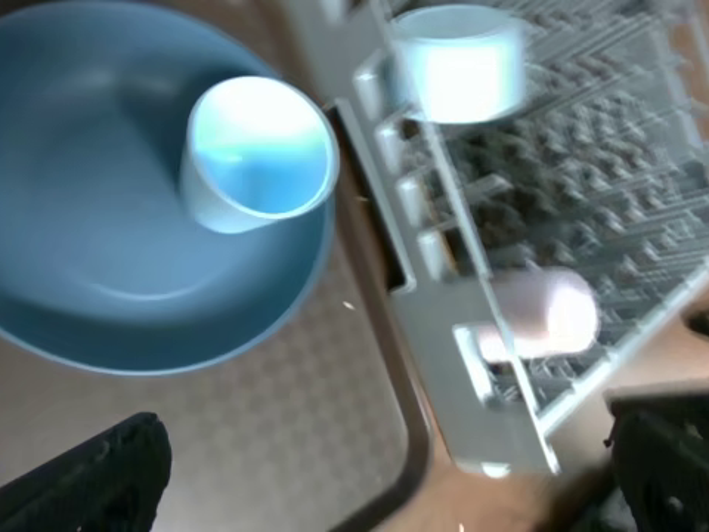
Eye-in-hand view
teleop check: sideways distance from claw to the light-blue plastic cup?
left: 7.9 cm
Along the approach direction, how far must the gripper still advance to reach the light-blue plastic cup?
22.6 cm
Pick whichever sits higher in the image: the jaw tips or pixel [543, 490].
the jaw tips
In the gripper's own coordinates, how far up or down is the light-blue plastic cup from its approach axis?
up: 0.5 cm
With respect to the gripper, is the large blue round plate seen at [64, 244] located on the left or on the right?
left
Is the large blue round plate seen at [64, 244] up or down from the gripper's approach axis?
down
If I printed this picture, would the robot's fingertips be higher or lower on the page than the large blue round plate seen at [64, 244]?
lower
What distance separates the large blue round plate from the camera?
26.4 cm
